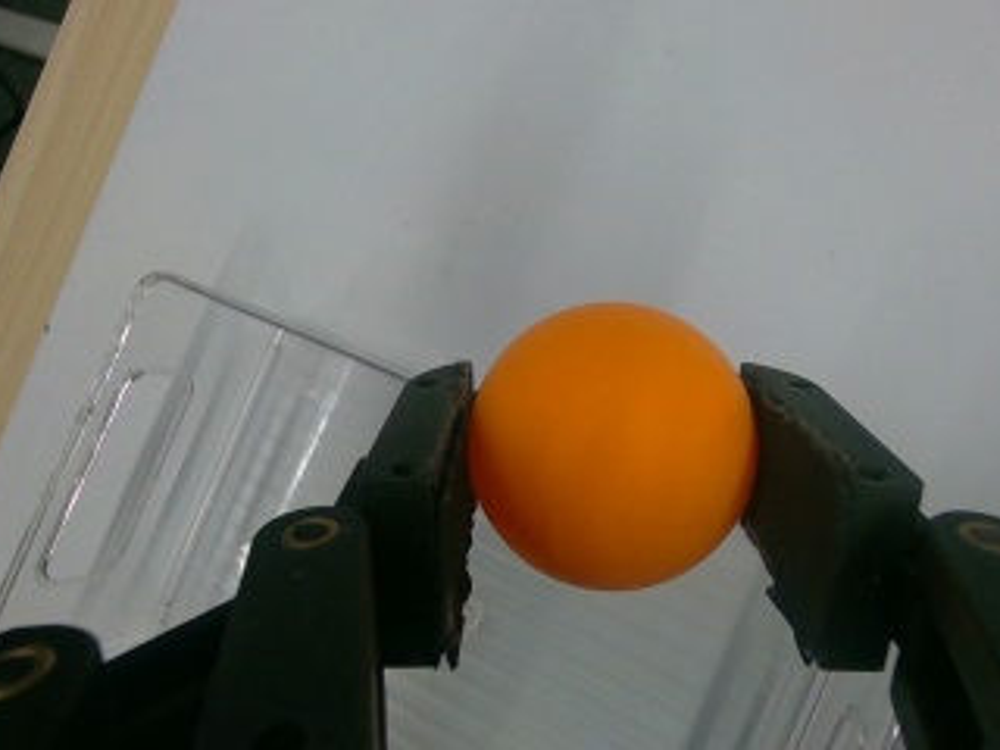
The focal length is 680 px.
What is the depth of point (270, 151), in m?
0.315
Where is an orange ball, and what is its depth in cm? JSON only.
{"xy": [614, 445], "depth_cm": 7.4}
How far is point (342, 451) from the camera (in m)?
0.290
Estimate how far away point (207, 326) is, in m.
0.315
